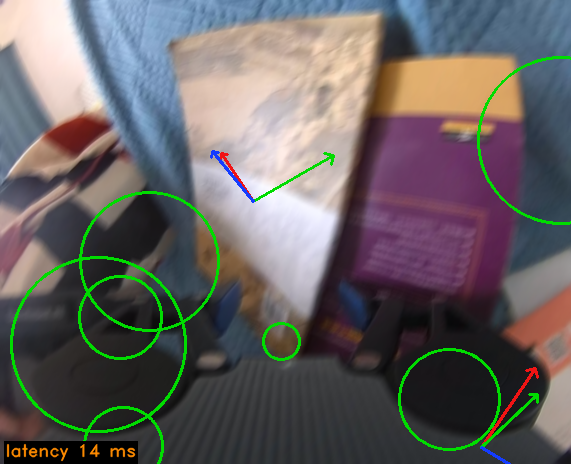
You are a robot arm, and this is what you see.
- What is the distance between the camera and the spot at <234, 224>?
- 0.232 m.
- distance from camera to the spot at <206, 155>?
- 0.231 m.
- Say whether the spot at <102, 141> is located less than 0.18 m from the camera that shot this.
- No.
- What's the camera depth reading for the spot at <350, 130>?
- 0.140 m.
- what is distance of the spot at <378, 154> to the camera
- 0.138 m.
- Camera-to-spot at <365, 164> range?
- 0.144 m.
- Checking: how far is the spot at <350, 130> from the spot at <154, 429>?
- 0.152 m.
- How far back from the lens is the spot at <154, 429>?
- 0.033 m.
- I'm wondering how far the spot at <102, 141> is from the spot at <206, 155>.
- 0.261 m.
